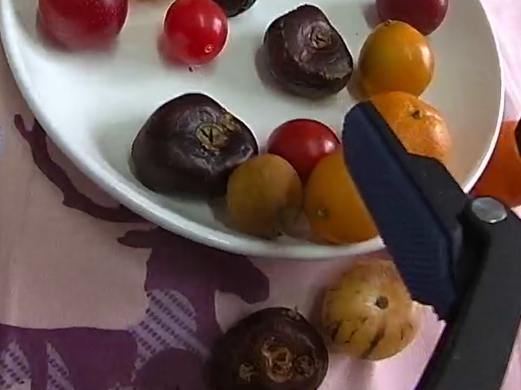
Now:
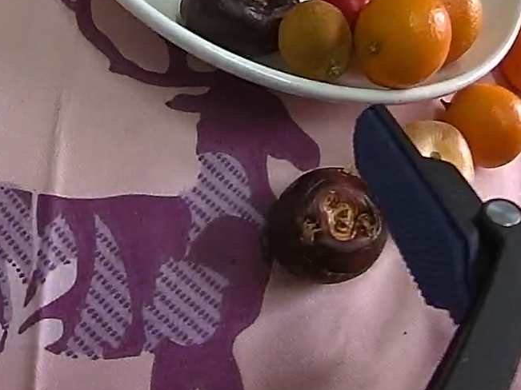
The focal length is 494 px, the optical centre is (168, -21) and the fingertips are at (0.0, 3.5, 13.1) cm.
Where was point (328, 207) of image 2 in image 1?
[266, 351]
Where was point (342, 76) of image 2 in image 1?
[288, 237]
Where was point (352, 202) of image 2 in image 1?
[291, 346]
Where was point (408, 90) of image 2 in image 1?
[357, 244]
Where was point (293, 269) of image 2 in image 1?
out of view
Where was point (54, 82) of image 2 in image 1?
[9, 216]
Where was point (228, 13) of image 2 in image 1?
[177, 165]
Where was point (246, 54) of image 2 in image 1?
[191, 212]
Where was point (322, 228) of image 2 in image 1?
[259, 370]
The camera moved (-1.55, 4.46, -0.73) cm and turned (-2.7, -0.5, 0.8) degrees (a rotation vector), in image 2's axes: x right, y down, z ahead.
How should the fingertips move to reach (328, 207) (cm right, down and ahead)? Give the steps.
In image 1: (266, 351)
Lens distortion: too large to triangulate
Depth by eye ≈ 14.1 cm
Right of the camera ≈ 5.1 cm
Down from the camera ≈ 7.4 cm
From the fingertips = (right, down, depth) - fingertips = (5.1, 7.4, 14.1) - (0.0, 3.5, 13.1) = (5.1, 3.9, 1.0) cm
Between the fingers? no
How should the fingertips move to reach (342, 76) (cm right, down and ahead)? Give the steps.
In image 1: (288, 237)
Lens distortion: too large to triangulate
Depth by eye ≈ 15.8 cm
Right of the camera ≈ 5.9 cm
Down from the camera ≈ 3.3 cm
From the fingertips = (right, down, depth) - fingertips = (5.9, 3.3, 15.8) - (0.0, 3.5, 13.1) = (5.9, -0.2, 2.7) cm
Between the fingers? no
